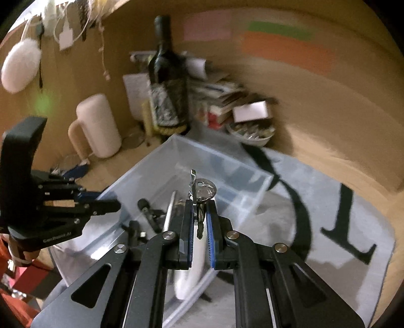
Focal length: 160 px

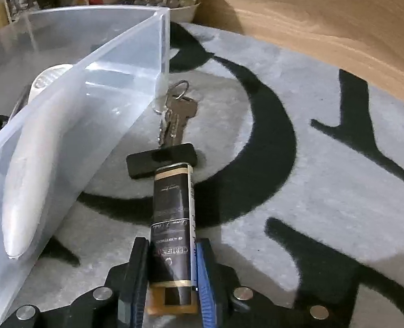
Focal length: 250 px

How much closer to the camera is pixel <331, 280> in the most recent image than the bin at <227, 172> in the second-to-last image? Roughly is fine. 10 centimeters.
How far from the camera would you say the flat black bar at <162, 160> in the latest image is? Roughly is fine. 15 centimeters.
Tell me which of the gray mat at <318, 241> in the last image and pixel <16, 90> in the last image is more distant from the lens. Pixel <16, 90> in the last image.
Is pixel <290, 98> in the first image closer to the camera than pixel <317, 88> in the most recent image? No.
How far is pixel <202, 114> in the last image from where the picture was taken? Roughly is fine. 19 centimeters.
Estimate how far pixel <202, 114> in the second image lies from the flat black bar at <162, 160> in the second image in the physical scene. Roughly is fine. 6 centimeters.
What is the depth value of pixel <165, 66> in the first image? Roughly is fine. 23 centimeters.
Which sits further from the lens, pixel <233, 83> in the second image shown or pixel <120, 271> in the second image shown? Pixel <233, 83> in the second image shown.
